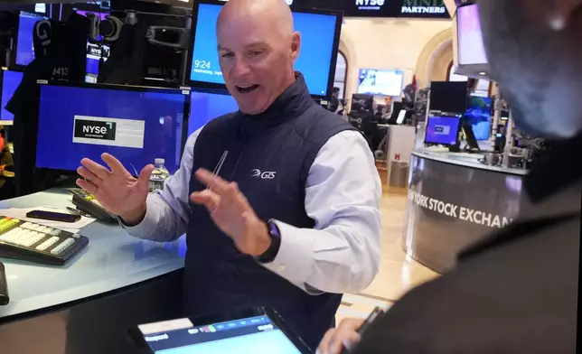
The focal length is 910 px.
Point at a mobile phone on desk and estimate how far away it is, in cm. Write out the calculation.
Position in the image: (53, 216)
Edges: (26, 213), (79, 218)
Apparent span = √((79 - 26)² + (218 - 213)²) = 53 px
Actual span ≈ 14.5 cm
Distance from the camera = focal length × actual span / apparent span = 910 × 14.5 / 53 = 249.0 cm
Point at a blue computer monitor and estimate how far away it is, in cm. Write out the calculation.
Position in the image: (110, 125)
Edges: (38, 125), (183, 124)
Apparent span = √((183 - 38)² + (125 - 124)²) = 145 px
Actual span ≈ 44.1 cm
Distance from the camera = focal length × actual span / apparent span = 910 × 44.1 / 145 = 276.8 cm
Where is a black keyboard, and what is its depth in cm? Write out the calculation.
Position in the image: (91, 206)
Edges: (70, 190), (117, 223)
Apparent span = √((117 - 70)² + (223 - 190)²) = 57 px
Actual span ≈ 16.3 cm
Distance from the camera = focal length × actual span / apparent span = 910 × 16.3 / 57 = 260.2 cm
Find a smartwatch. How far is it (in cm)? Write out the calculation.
Position in the image: (274, 244)
Edges: (266, 263), (276, 224)
Apparent span = √((276 - 266)² + (263 - 224)²) = 40 px
Actual span ≈ 8.3 cm
Distance from the camera = focal length × actual span / apparent span = 910 × 8.3 / 40 = 188.8 cm
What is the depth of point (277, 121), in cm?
216.3
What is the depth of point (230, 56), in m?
2.177
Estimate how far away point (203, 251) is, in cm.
214.7
